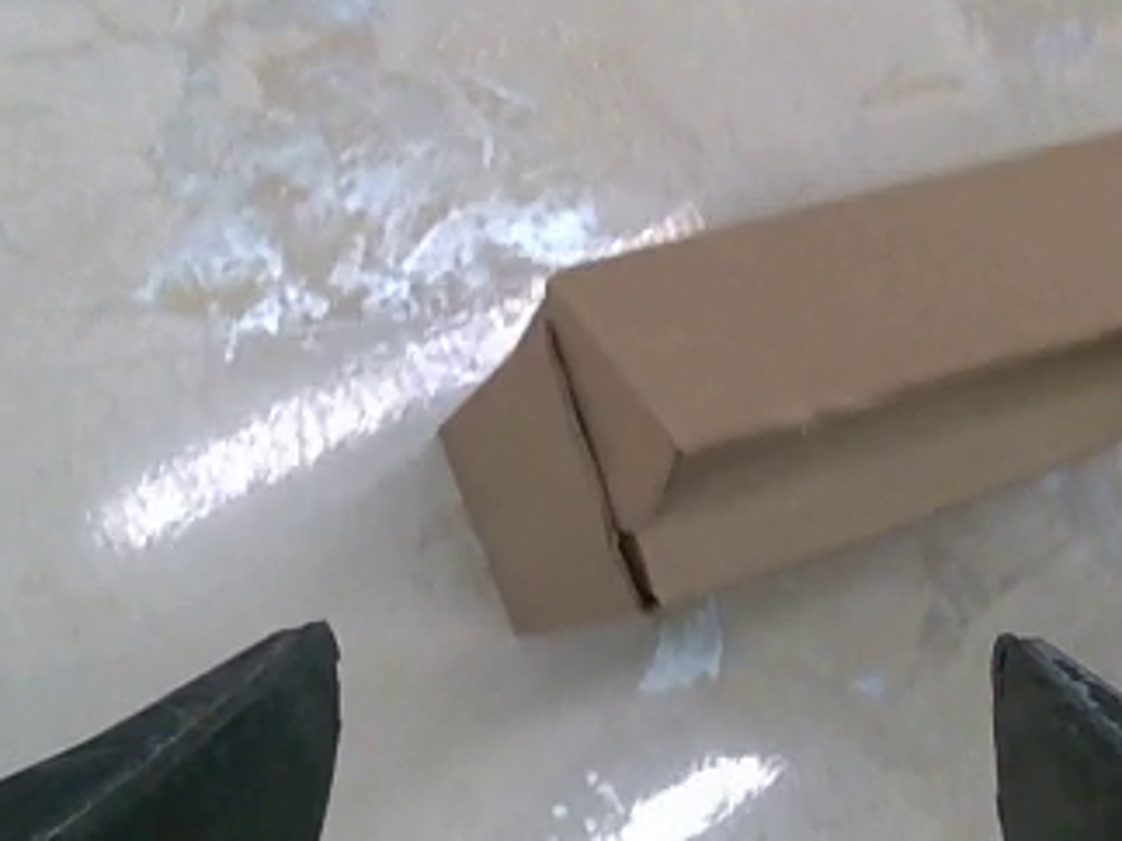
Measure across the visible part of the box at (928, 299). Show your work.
True size ≈ 5.7 cm
Edges: (891, 189), (993, 489)
Apparent size = √((993 − 891)² + (489 − 189)²) = 317 px
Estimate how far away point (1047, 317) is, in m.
0.229
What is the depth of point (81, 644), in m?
0.268
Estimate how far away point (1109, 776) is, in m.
0.103
